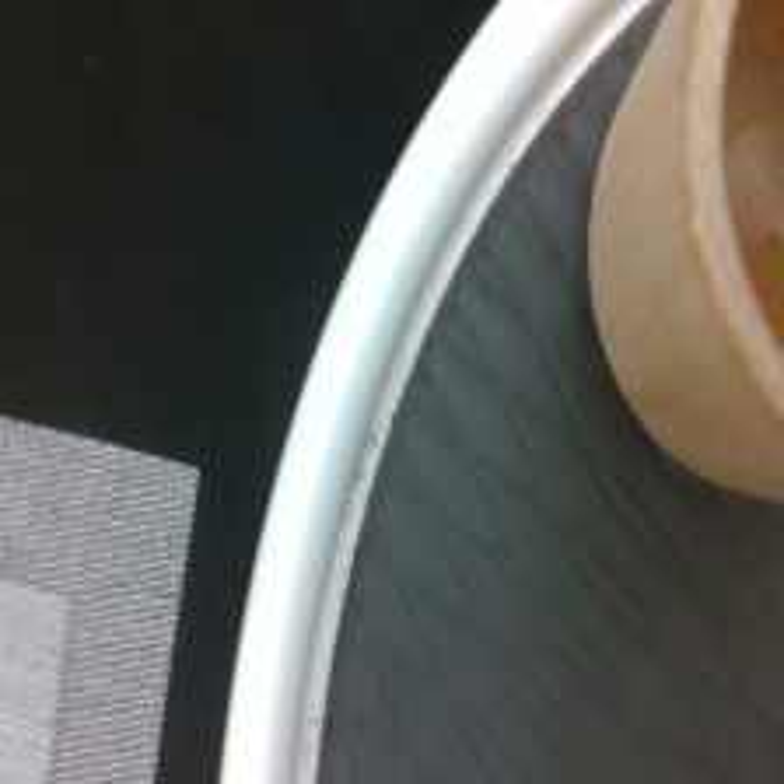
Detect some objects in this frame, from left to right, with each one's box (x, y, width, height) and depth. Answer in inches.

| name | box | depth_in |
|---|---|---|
| gray woven placemat | [0, 420, 200, 364] | 13.6 |
| round gray tray | [318, 4, 466, 780] | 6.5 |
| light wooden cup | [592, 0, 192, 500] | 3.9 |

